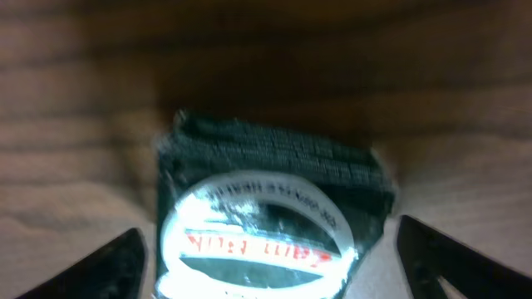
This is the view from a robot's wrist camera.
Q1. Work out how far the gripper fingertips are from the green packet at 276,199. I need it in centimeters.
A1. Around 2.9 centimeters

